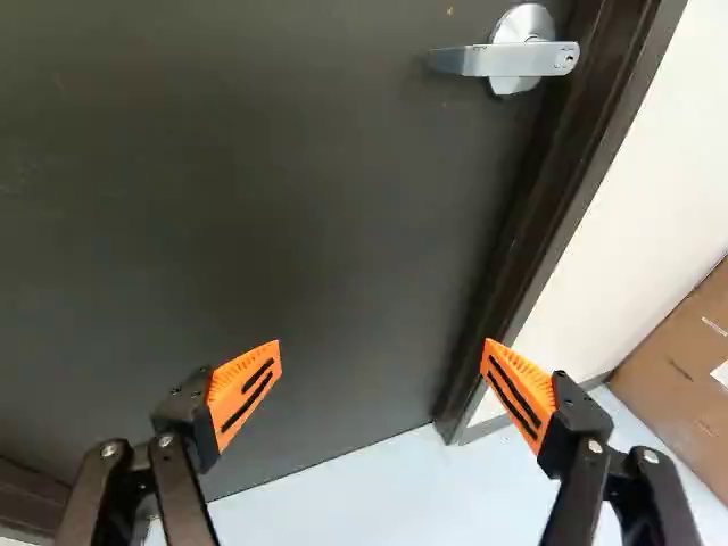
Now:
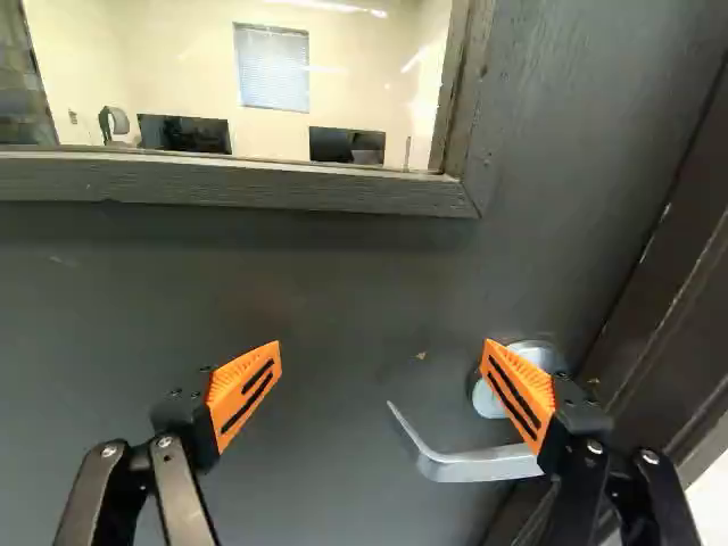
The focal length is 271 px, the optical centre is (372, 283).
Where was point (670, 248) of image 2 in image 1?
out of view
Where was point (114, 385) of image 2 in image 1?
[202, 37]
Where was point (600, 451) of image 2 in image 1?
on the gripper
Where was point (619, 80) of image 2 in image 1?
out of view
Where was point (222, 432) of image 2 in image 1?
on the gripper
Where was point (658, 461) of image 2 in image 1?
on the gripper
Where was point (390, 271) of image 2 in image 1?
out of view
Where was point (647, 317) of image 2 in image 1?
out of view
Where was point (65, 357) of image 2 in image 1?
[158, 0]
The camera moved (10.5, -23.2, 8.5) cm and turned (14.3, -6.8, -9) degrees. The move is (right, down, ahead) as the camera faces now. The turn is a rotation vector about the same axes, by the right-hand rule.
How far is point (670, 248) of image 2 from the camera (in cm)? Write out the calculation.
In image 1: out of view, so can't triangulate
Depth ~ 17.6 cm
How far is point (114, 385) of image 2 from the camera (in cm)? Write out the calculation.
In image 1: (202, 37)
Lens distortion: small
With the camera's turn undone = (202, 37) rotated by (-14.3, 6.8, 9) degrees = (294, 132)
Shift in y = 132 - 385 = -253 px
Pixels from centre = 132 - 283 = -151 px
Depth = (focal length * move down - pixels from centre * move ahead) / shift = (271 * (-23.2) - (-151) * 8.5) / (-253) = (-6287.2 - (-1283.5)) / (-253) = -5003.7 / (-253) = 19.8 cm
